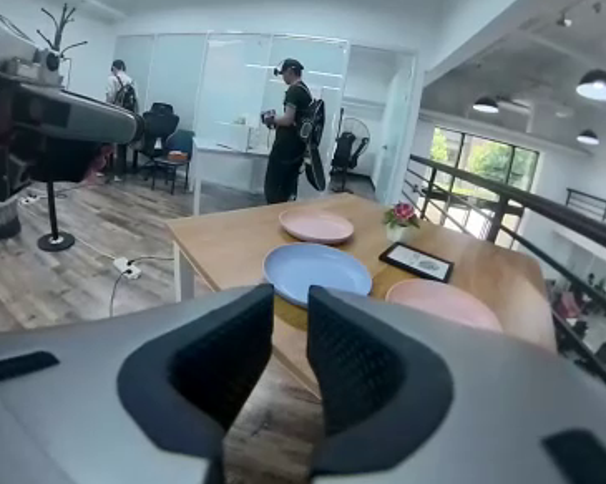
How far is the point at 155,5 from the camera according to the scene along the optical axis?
2562 mm

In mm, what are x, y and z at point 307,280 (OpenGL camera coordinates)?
(11, -88, -581)

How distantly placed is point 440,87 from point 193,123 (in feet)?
15.948

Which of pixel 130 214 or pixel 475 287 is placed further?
pixel 130 214

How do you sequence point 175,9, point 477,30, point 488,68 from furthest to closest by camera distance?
point 488,68, point 175,9, point 477,30

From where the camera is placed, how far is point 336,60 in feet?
8.769

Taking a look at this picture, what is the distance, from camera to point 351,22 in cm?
234.8

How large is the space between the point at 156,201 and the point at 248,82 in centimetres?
204.3

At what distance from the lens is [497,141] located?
446.3 centimetres

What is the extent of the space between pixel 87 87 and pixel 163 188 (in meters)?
2.624

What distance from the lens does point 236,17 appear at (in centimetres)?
253.8

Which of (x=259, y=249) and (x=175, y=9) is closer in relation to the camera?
(x=259, y=249)

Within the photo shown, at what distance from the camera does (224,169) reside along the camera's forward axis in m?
3.365

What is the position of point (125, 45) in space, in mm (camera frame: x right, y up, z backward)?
(-3224, 3290, -2935)

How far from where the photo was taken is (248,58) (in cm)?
282.2

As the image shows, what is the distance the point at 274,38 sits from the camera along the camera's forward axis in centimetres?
263.5

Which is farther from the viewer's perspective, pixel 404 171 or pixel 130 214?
pixel 404 171

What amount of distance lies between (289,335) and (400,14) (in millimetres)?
3608

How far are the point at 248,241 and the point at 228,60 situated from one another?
136.80 inches

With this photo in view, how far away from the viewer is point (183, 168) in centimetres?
342.9

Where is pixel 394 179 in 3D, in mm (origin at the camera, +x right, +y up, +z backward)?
(1197, 766, -3108)

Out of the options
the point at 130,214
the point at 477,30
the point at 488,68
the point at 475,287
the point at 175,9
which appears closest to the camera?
the point at 475,287

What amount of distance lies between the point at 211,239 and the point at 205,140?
237.3cm
